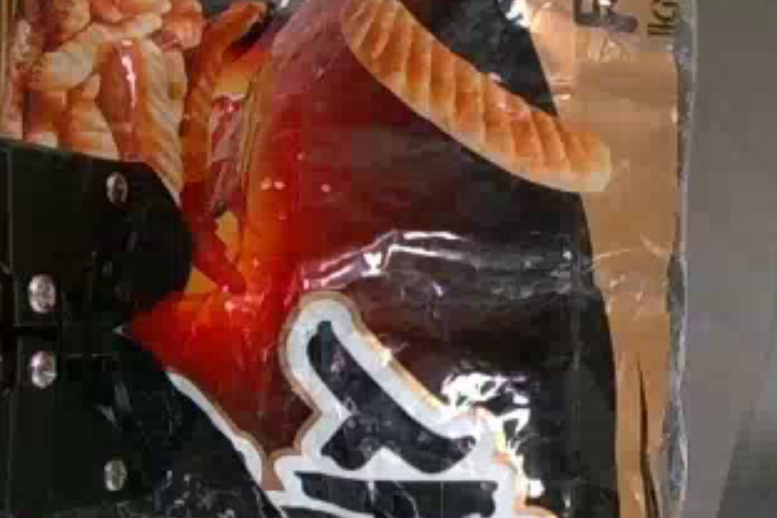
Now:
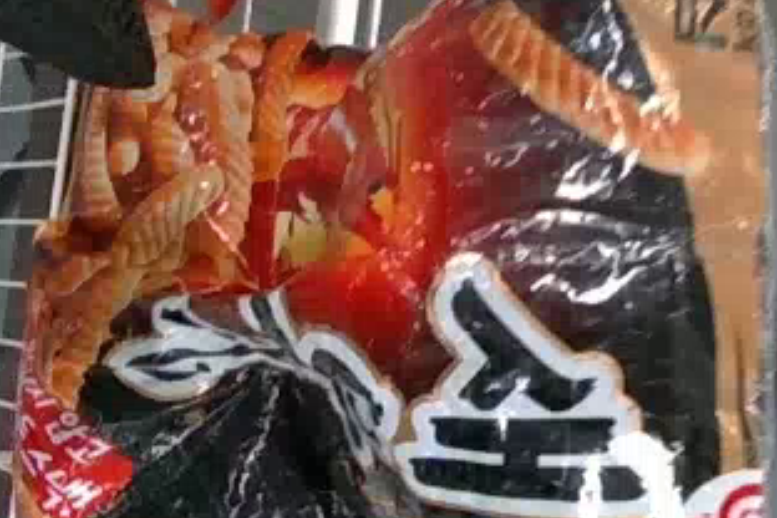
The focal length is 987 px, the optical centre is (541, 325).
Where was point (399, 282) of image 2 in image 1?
moved
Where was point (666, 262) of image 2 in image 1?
moved
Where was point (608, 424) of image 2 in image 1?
moved
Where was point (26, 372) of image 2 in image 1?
moved
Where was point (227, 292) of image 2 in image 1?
moved
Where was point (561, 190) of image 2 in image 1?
moved
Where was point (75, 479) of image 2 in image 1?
moved
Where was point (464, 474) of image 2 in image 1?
moved
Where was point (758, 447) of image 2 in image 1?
moved
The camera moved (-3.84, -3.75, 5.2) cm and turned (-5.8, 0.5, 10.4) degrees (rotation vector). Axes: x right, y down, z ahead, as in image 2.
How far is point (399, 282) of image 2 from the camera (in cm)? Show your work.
Same point in image 1: it moved, so can't triangulate
Depth by eye ≈ 16.6 cm
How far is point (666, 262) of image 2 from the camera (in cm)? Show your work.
Same point in image 1: it moved, so can't triangulate
Depth by eye ≈ 15.5 cm
